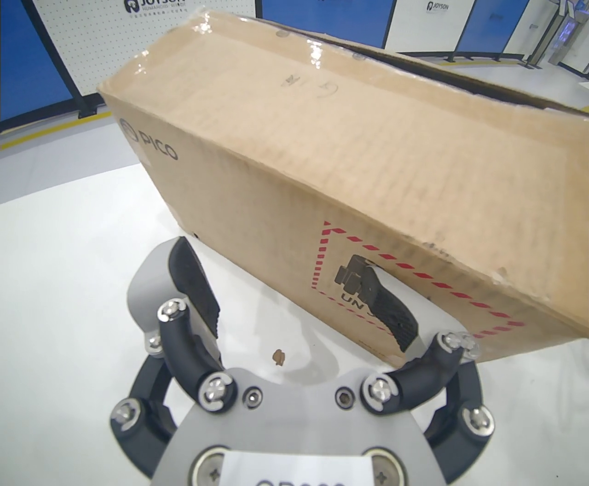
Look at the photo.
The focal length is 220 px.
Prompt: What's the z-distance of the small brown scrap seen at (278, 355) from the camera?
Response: I'd estimate 8.1 in.

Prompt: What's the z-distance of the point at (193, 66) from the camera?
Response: I'd estimate 6.0 in.

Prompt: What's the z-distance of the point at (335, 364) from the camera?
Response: I'd estimate 8.0 in.

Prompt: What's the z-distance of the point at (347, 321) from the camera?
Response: I'd estimate 7.5 in.

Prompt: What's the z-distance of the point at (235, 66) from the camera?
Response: I'd estimate 6.0 in.

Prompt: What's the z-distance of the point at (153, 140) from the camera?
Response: I'd estimate 6.0 in.

